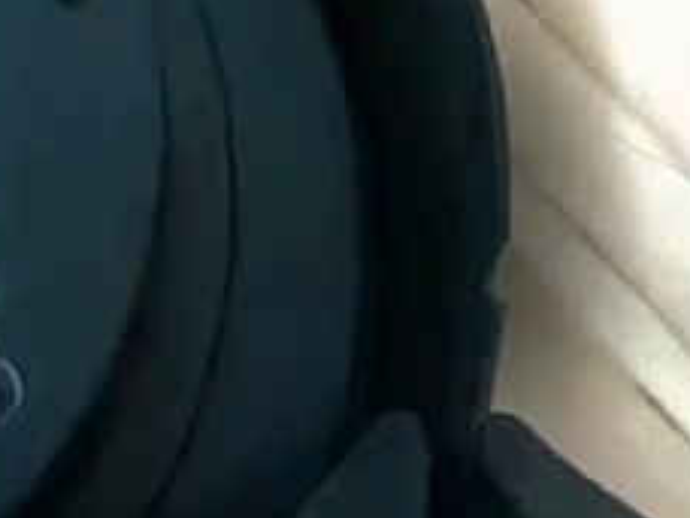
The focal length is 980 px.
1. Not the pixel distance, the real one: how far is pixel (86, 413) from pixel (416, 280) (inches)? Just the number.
1.6
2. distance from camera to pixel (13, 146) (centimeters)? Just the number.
11.2
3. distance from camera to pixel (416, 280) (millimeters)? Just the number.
118
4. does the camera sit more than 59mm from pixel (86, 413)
yes
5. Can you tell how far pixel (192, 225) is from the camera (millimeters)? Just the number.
118
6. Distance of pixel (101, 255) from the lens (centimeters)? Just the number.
11.1
